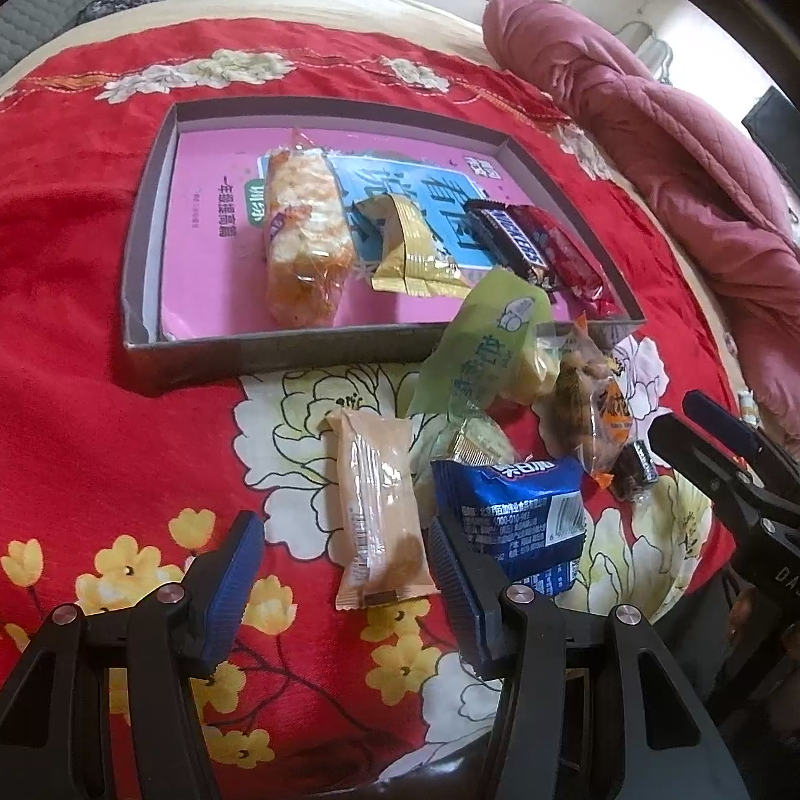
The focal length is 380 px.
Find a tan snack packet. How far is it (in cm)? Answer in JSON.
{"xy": [386, 568], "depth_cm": 12.5}
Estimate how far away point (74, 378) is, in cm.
12.3
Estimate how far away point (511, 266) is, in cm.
21.0
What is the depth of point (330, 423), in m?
0.15
